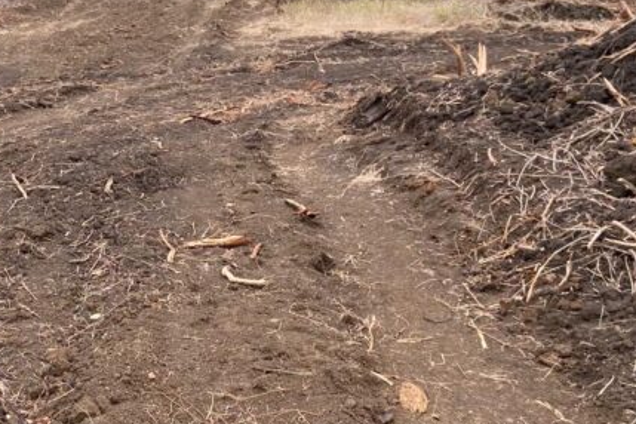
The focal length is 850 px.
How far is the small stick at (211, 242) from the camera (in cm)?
410.2
